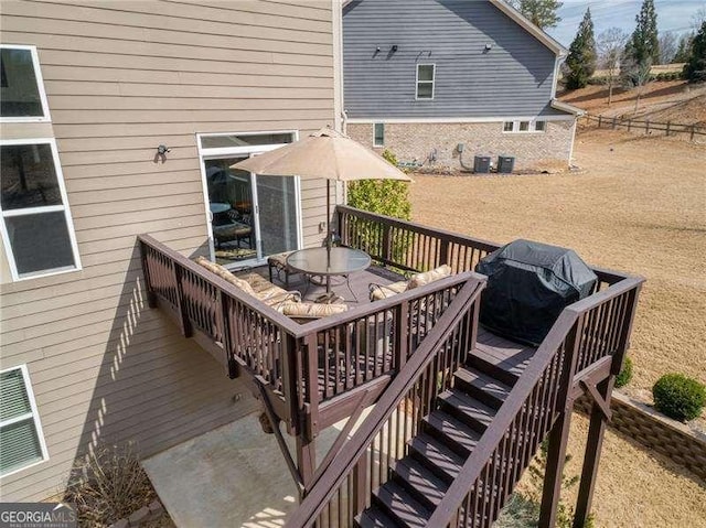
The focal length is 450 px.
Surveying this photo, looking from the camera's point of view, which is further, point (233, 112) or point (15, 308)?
point (233, 112)

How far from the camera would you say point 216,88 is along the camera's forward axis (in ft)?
18.9

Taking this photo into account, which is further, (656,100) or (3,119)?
(656,100)

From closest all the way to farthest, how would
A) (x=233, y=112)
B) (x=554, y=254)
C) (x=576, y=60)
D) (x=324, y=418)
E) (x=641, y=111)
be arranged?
(x=324, y=418), (x=554, y=254), (x=233, y=112), (x=641, y=111), (x=576, y=60)

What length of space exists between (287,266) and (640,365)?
19.4ft

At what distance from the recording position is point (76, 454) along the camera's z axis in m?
5.73

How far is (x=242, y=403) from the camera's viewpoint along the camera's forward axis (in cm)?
714

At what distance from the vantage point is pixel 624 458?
20.0 feet

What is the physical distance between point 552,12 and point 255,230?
169ft

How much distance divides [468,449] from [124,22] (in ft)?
18.5

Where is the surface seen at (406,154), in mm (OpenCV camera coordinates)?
(2607, -5321, 22062)

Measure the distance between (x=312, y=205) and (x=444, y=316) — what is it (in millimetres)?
3505

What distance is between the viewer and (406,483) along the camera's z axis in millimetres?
4012

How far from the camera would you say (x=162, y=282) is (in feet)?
17.8

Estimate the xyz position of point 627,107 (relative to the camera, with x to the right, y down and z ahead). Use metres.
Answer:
(21.72, -12.41, 35.88)

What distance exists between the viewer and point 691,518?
16.9ft

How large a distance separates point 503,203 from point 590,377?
13088 millimetres

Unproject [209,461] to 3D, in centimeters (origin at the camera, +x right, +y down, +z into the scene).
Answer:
(-196, 269, 618)

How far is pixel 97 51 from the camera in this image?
4.88 m

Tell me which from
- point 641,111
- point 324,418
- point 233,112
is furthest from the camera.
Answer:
point 641,111

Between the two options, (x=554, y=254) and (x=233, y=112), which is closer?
(x=554, y=254)

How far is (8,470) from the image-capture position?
5297 millimetres

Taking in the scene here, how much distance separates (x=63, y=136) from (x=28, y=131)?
307mm
